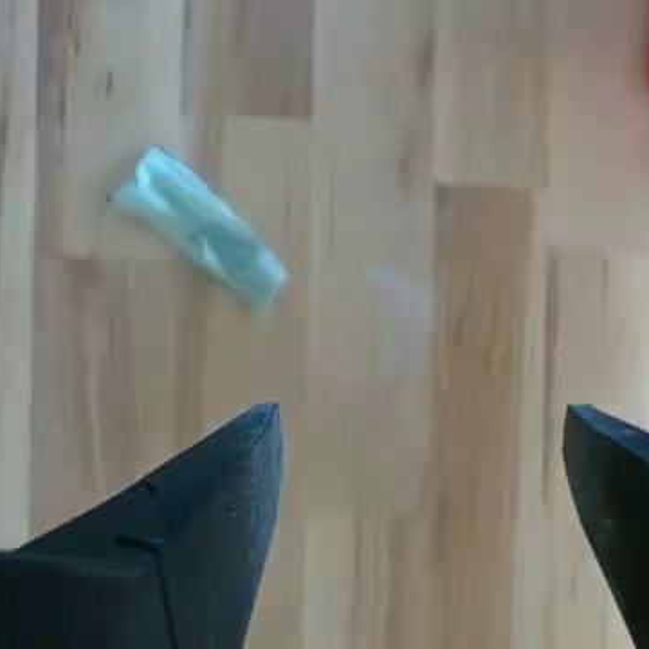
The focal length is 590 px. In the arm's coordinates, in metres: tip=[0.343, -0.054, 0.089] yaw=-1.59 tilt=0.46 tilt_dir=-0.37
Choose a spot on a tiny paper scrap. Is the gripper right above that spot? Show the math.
Tiny paper scrap: pixel (168, 197)
Going straight down, the gripper lands at: (358, 398)
Offset right in the picture ≈ -0.063 m
Offset up in the picture ≈ 0.065 m
Picture right, in the arm's axes = (cos(yaw), sin(yaw)) = (cos(-1.59), sin(-1.59)) = (-0.019, -1.000)
Picture up, in the arm's axes = (-sin(yaw), cos(yaw)) = (1.000, -0.019)
Move = offset right × picture right + offset up × picture up = -0.063 × (-0.019, -1.000) + 0.065 × (1.000, -0.019) = (0.066, 0.062) m
New position = tip + move = (0.343, -0.054) + (0.066, 0.062) = (0.409, 0.008) m
Distance to move = √(0.066² + 0.062²) = 0.091 m
Lined up (within 0.02 m)? 0.091 ≥ 0.02, so no
